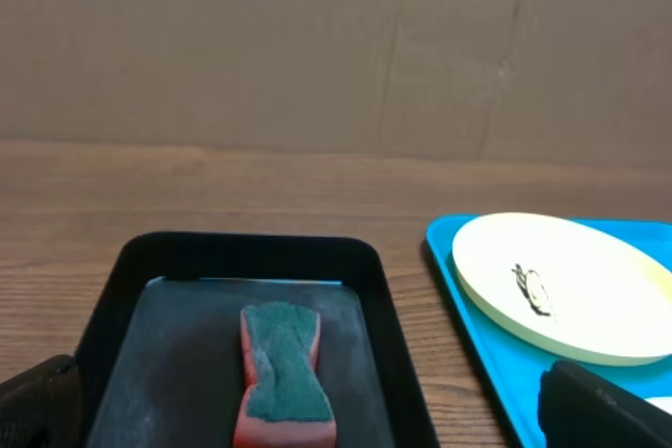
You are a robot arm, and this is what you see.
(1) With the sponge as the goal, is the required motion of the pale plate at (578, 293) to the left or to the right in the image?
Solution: Left.
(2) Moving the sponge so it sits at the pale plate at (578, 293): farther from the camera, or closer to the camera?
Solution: Farther.
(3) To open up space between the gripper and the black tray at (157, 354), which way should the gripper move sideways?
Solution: Right.
